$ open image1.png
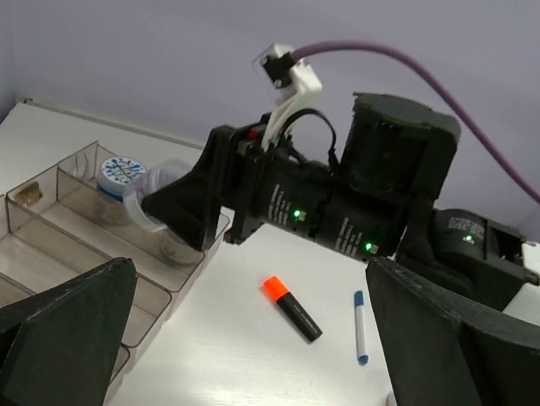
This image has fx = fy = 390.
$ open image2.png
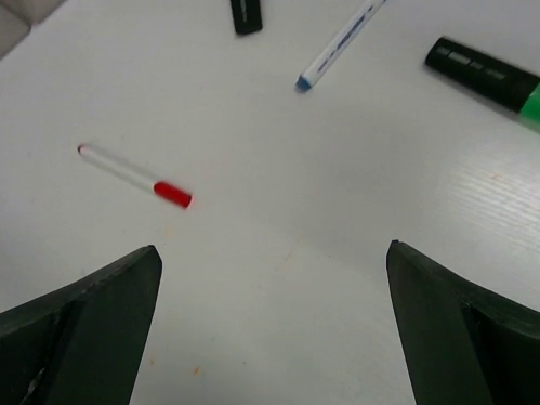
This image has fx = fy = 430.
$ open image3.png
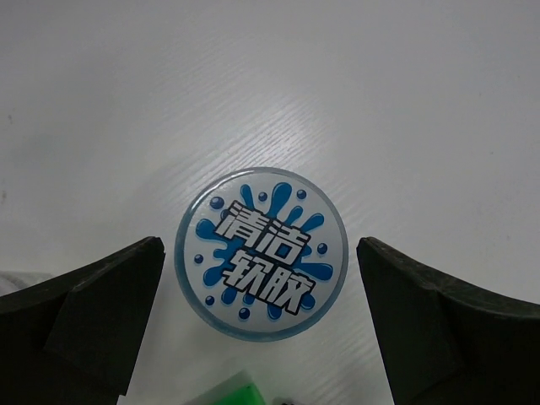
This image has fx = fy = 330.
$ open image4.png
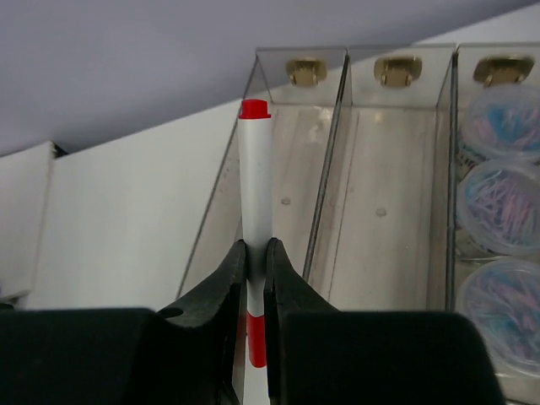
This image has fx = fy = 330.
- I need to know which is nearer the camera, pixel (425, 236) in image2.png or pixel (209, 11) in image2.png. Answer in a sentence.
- Pixel (425, 236) in image2.png is closer to the camera.
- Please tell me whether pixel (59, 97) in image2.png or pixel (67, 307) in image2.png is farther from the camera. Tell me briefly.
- Farther: pixel (59, 97) in image2.png
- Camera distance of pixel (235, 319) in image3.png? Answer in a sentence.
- That's 11.4 centimetres.
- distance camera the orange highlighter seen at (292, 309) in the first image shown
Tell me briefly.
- Around 53.2 centimetres.
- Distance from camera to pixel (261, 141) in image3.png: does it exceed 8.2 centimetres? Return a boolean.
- true
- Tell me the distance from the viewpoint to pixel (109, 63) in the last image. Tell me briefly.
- Approximately 32.2 centimetres.
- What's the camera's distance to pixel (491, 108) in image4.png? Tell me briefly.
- Estimated at 23.3 centimetres.
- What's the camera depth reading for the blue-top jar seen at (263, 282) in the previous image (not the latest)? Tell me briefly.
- Maybe 11.6 centimetres.
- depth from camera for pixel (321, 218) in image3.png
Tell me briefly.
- Depth: 12.0 centimetres.
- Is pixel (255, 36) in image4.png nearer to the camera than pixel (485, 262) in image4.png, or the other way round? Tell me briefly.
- Looks like pixel (485, 262) in image4.png.
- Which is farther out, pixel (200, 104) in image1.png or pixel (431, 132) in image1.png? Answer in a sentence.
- Pixel (200, 104) in image1.png is more distant.
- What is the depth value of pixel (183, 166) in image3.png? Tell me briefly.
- Roughly 18.7 centimetres.
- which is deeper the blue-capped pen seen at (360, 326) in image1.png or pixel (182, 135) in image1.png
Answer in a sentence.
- Pixel (182, 135) in image1.png is the more distant one.
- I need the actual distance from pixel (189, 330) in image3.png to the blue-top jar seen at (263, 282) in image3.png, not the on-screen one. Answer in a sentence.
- The distance is about 8.4 centimetres.
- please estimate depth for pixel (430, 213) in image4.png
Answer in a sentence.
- The camera is 25.7 centimetres from pixel (430, 213) in image4.png.
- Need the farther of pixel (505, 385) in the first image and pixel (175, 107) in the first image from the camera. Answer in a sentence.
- It would be pixel (175, 107) in the first image.
